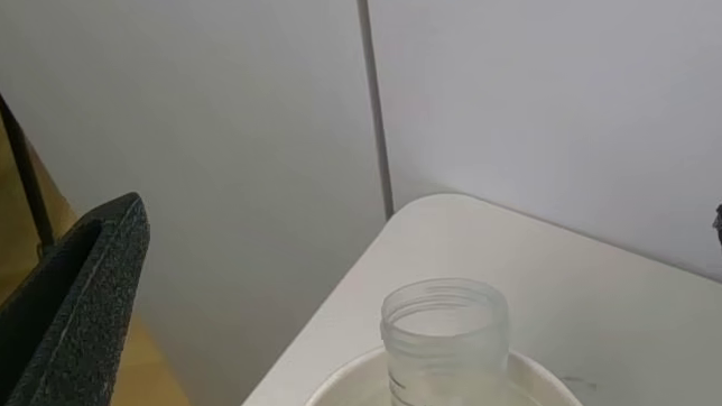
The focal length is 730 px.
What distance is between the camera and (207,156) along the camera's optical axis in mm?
536

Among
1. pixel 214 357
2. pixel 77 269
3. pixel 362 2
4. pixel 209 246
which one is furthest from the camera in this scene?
pixel 214 357

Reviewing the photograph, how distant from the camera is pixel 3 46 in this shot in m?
0.606

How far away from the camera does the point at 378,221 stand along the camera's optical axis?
1.483ft

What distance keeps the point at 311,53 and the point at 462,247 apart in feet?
0.418

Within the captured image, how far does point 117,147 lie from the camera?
0.627m

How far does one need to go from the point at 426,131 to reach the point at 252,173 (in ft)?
0.601

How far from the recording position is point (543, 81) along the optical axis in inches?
11.84

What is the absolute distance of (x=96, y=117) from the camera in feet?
1.985

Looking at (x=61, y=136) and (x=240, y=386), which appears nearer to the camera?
(x=61, y=136)

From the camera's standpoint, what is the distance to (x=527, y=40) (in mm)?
292

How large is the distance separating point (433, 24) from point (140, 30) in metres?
0.235

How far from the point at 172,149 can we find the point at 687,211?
15.26 inches

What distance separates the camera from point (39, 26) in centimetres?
54.8

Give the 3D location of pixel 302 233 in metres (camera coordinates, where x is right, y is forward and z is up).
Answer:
(-0.043, 0.528, -0.023)

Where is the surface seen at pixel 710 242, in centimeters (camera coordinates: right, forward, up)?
(15.2, 31.0, -1.7)

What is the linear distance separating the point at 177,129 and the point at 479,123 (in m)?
0.273

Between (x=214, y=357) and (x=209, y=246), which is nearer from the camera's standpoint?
(x=209, y=246)

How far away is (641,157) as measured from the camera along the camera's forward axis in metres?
0.298

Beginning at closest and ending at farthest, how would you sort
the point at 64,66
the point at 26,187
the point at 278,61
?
the point at 278,61, the point at 64,66, the point at 26,187

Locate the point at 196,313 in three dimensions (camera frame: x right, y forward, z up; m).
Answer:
(-0.182, 0.805, -0.124)

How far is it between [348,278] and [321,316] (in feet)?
0.083

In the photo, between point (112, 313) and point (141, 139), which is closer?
point (112, 313)
